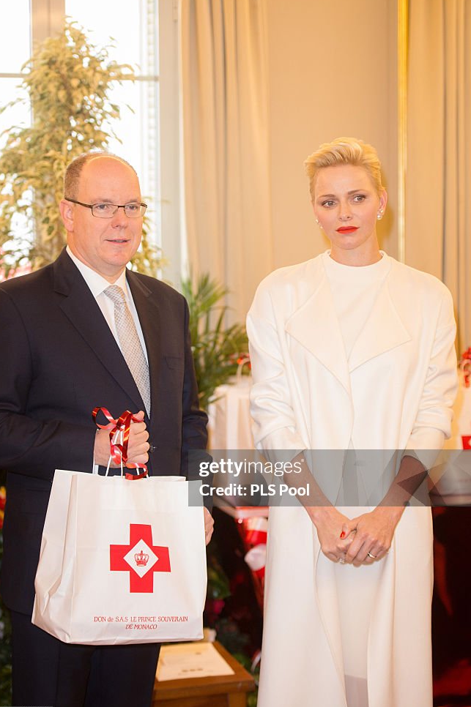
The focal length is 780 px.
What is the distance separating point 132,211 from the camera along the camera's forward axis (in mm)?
1867

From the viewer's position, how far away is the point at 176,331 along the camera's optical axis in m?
2.02

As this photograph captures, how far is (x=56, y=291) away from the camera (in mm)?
1821

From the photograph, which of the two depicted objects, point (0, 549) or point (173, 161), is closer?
point (0, 549)

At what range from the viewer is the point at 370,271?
200cm

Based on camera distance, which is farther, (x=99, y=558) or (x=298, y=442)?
(x=298, y=442)

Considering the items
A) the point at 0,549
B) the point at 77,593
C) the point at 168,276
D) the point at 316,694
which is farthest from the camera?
the point at 168,276

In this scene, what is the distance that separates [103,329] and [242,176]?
3.13 m

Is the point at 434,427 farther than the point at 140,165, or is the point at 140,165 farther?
the point at 140,165

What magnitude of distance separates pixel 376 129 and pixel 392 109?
0.18m

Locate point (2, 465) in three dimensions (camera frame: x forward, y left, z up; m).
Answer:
(1.67, 0.50, -0.24)

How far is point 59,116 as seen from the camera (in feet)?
12.9

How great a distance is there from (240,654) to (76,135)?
8.61ft

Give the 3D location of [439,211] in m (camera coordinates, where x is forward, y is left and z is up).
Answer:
(4.23, -1.11, 0.78)

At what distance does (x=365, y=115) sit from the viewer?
4.97 m

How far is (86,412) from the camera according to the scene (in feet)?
5.76

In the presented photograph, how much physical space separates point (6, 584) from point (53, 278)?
718 millimetres

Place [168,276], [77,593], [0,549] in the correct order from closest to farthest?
1. [77,593]
2. [0,549]
3. [168,276]

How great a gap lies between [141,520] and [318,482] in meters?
0.47

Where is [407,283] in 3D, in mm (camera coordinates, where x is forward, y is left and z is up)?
(1982, -438, 178)

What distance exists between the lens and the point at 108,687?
6.05ft

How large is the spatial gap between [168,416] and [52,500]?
369mm

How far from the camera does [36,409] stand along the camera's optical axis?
1.77 m
